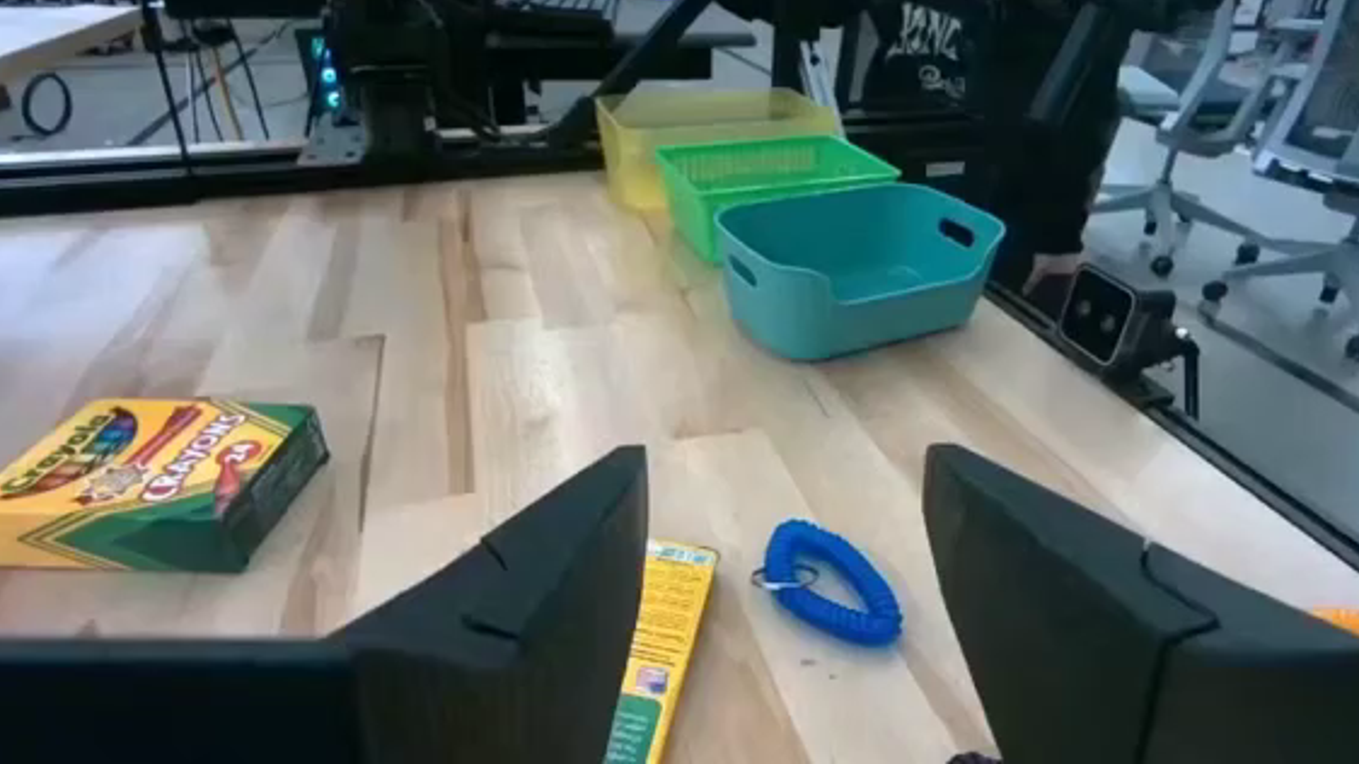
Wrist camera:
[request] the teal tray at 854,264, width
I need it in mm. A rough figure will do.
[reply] 150
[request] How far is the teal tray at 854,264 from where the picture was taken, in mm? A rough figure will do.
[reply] 504
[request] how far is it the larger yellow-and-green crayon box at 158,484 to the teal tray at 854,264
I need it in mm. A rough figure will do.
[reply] 380
